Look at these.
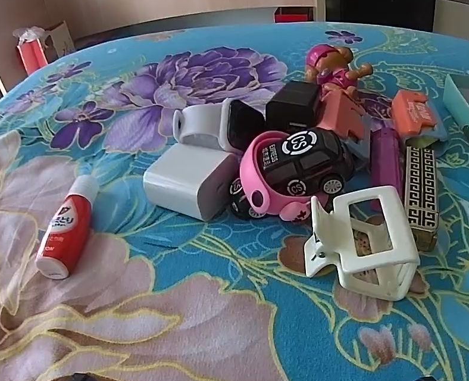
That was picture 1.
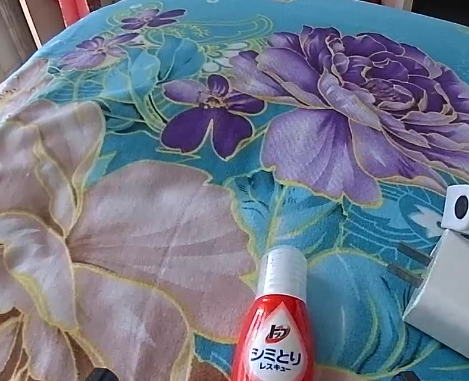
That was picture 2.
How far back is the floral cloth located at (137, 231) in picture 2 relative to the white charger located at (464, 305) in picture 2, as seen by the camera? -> 2 inches
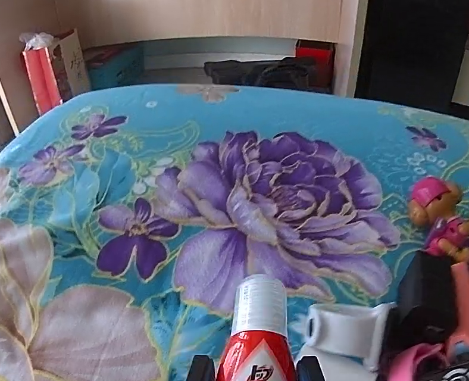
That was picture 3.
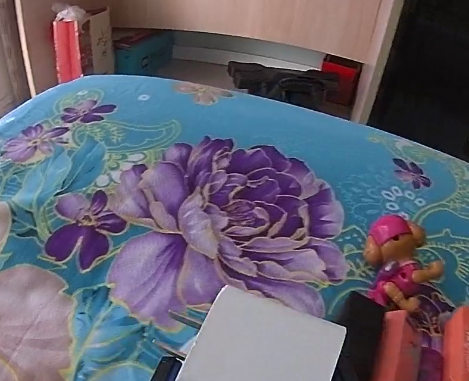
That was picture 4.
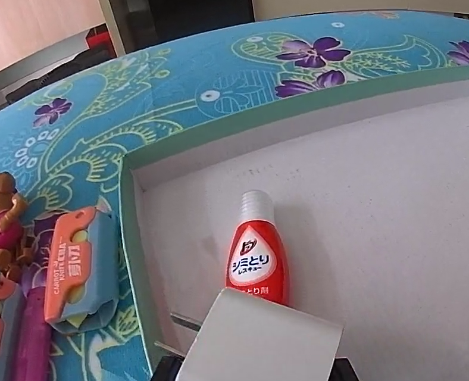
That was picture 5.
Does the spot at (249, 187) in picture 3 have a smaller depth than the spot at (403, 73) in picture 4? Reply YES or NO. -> YES
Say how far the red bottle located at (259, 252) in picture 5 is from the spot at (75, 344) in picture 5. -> 4 inches
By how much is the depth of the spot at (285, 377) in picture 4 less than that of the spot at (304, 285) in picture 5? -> 3 inches
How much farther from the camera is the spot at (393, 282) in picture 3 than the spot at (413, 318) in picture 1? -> 3 inches
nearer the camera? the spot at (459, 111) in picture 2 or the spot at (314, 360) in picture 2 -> The spot at (314, 360) in picture 2
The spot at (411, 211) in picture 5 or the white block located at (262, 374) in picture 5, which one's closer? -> The white block located at (262, 374) in picture 5
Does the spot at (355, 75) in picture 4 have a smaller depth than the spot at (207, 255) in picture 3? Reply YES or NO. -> NO
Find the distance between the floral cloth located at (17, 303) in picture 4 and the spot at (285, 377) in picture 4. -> 8 inches
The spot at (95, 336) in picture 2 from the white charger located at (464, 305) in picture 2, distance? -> 6 inches
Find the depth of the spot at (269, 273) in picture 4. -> 10 inches
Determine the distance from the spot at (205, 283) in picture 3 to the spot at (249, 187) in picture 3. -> 4 inches
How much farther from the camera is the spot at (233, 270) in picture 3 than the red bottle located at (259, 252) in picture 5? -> 3 inches
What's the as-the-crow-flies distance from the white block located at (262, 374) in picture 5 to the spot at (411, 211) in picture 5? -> 5 inches
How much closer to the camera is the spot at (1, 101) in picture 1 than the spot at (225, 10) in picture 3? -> 35 inches
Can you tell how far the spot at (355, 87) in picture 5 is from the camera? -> 9 inches
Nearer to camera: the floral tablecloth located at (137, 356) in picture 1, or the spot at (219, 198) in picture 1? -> The floral tablecloth located at (137, 356) in picture 1
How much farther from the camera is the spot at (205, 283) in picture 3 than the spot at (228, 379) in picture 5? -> 5 inches
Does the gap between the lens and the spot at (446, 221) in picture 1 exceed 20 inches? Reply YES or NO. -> NO
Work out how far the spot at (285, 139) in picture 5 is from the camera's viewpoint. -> 9 inches
